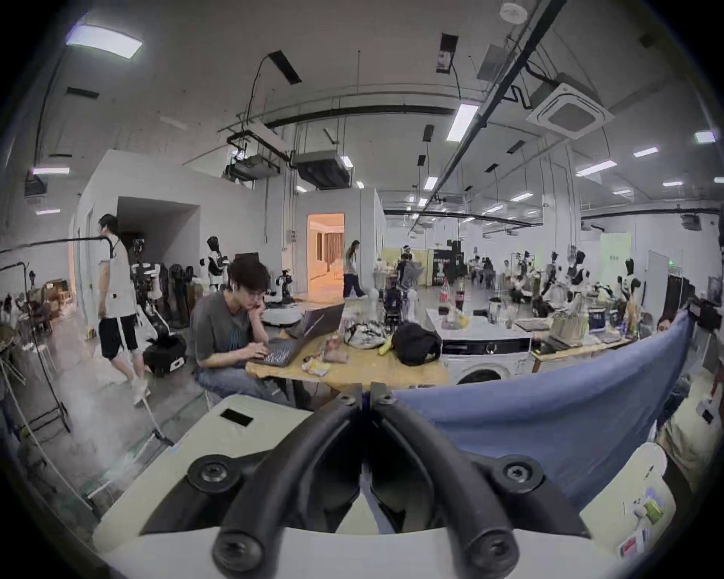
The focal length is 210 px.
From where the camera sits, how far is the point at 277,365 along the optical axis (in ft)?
3.32

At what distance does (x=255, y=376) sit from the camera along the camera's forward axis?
98.2 cm

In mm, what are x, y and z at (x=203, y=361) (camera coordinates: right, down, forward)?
(-902, 404, 954)

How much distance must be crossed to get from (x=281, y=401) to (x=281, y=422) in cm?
32.7

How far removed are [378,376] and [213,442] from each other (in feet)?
2.63

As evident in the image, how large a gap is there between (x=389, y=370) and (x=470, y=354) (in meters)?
0.48

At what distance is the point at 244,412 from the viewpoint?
82.1 cm

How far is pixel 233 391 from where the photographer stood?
0.95 meters

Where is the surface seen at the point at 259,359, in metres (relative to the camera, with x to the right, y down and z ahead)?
(-0.559, 0.380, 1.049)

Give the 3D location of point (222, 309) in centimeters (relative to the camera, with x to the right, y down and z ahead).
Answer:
(-79.4, 10.7, 104.9)

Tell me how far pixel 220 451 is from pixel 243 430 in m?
0.16

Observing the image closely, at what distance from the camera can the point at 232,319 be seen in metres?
1.08

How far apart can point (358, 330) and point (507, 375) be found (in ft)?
3.24

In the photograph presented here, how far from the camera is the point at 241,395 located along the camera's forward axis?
947 millimetres

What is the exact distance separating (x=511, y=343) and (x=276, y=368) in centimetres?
130.3

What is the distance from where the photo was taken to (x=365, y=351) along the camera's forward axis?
118.1 centimetres

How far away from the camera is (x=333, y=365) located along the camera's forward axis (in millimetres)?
1043

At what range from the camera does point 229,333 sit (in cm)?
105.5
